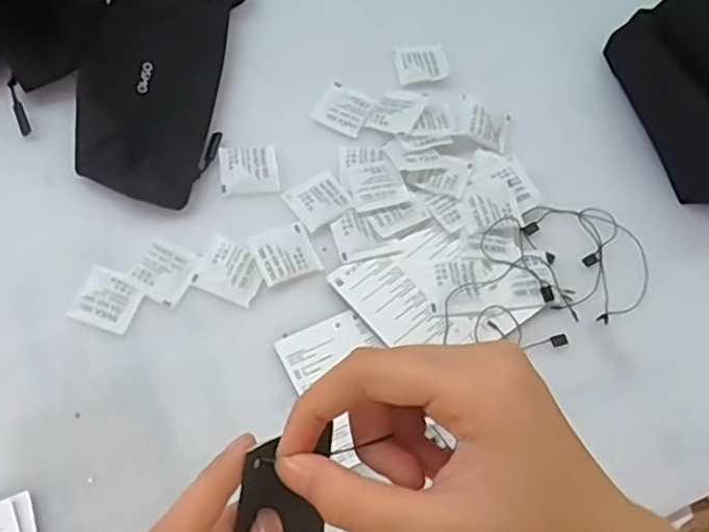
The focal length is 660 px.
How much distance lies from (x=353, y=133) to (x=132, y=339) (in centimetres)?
21.9

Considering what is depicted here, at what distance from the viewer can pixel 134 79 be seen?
48.0 centimetres

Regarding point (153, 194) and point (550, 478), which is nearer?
point (550, 478)

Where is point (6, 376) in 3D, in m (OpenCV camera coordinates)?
(-0.212, 0.067, 0.395)

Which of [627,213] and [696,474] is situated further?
[627,213]

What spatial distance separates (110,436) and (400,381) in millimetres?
247

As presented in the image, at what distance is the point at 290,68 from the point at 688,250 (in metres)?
0.32

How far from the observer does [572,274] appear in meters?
0.46

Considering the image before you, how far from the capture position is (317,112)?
0.50 meters

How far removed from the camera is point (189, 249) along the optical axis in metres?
0.44

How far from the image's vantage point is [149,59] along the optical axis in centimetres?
48.8

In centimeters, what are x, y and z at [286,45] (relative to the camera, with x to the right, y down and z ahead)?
(-5.5, -17.8, 53.0)

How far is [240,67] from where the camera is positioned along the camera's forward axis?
1.674ft

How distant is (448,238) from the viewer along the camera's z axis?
464 millimetres

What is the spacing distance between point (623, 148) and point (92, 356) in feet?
1.36

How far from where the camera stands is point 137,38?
19.19 inches

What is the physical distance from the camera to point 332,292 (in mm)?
440

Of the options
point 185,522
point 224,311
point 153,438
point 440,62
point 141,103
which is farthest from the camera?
point 440,62

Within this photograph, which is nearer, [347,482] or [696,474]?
[347,482]

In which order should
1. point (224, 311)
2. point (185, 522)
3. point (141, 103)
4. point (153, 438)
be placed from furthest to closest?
1. point (141, 103)
2. point (224, 311)
3. point (153, 438)
4. point (185, 522)

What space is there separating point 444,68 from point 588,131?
0.13 meters

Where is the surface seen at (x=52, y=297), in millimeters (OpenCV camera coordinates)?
(-195, 21, 420)

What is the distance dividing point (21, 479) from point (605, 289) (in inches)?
15.27
